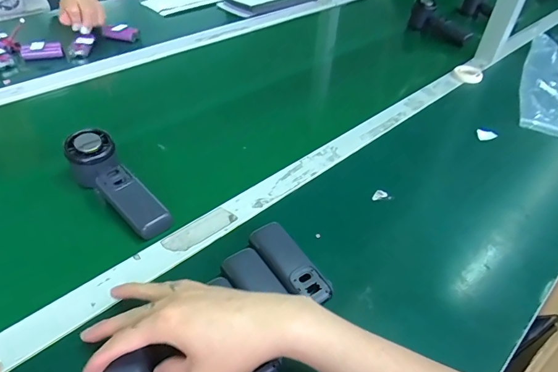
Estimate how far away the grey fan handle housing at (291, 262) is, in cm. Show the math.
Opposite edges: (260, 228), (323, 303)
True size ≈ 10.6 cm
Apparent size = √((323 − 260)² + (303 − 228)²) = 98 px
Focal length ≈ 390 px
Depth = focal length × true size / apparent size = 390 × 10.6 / 98 = 42.2 cm
